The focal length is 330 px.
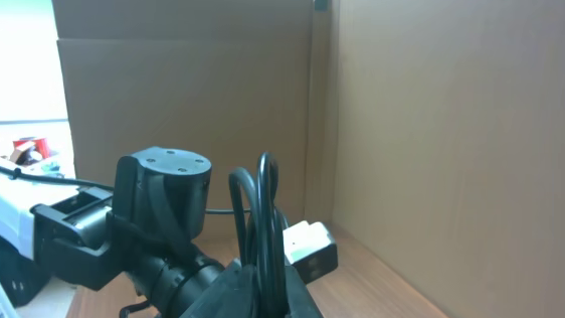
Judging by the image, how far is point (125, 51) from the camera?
2.829 ft

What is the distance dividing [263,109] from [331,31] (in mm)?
318

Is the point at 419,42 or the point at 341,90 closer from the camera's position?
the point at 419,42

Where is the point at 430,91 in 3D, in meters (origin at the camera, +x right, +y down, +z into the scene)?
(0.319, -0.146, 0.711)

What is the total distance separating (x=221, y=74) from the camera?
3.082 feet

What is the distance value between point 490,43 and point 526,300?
0.453m

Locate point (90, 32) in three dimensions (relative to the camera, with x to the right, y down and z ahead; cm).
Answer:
(-50.3, -33.1, 83.4)

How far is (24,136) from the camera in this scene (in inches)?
77.75

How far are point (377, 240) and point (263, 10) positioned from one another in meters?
0.734

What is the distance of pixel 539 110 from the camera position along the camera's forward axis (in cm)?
52.5

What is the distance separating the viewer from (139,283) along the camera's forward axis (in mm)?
259

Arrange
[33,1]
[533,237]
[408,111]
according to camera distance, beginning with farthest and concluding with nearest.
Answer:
1. [33,1]
2. [408,111]
3. [533,237]

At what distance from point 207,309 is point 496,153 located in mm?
597

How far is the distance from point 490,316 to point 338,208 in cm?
53.5

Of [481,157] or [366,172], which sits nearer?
[481,157]

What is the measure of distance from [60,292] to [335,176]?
199.1 cm

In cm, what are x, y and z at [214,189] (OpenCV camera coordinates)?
(-21.0, 9.5, 100.2)

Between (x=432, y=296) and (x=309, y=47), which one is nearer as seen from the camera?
(x=432, y=296)

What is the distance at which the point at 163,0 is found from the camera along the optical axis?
86.5 centimetres

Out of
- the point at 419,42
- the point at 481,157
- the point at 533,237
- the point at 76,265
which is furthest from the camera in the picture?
the point at 419,42

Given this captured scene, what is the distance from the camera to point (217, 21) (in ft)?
2.987

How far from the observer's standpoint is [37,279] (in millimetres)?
2008

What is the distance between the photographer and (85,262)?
0.832ft
